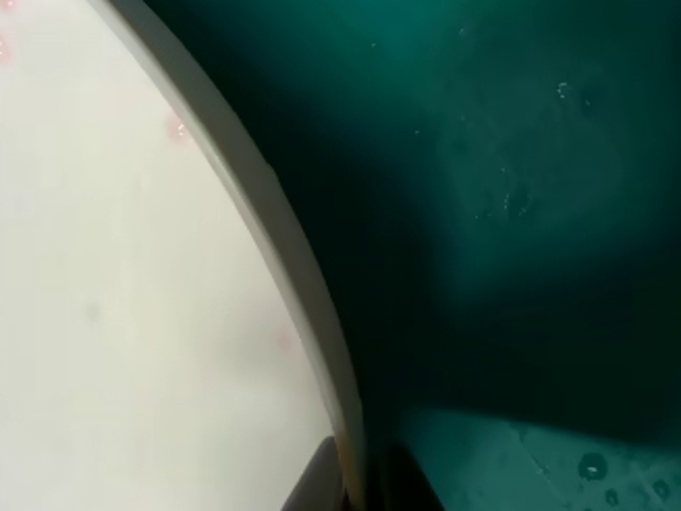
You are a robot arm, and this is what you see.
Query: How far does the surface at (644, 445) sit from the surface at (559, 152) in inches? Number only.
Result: 1.7
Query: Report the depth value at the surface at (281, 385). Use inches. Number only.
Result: 3.9
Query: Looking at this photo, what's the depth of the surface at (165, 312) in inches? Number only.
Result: 4.1
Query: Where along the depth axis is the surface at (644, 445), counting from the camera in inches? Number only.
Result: 3.8
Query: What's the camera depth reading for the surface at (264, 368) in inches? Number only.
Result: 3.9
